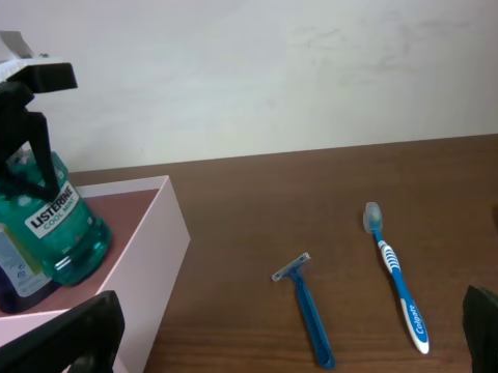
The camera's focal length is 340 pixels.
### If the image is rotated 180 degrees, which side of the toothbrush at column 372, row 221 does the teal bottle at column 63, row 234 end up on: right or left?
[1] left
[2] right
2

### To push the toothbrush at column 372, row 221 away from the teal bottle at column 63, row 234, which side of the toothbrush at column 372, row 221 does my hand go on, left or right, from the camera's view?
[1] right
[2] left
2

